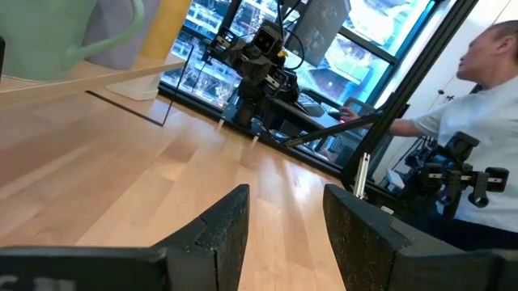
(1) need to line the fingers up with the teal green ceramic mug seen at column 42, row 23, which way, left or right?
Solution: Left.
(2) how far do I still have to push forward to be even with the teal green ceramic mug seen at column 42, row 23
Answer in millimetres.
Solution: 76 millimetres.
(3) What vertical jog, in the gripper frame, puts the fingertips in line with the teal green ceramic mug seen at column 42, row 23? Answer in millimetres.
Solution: Up: 73 millimetres.
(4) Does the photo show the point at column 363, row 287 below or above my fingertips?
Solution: Below.
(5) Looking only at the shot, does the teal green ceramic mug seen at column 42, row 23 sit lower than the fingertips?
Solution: No.
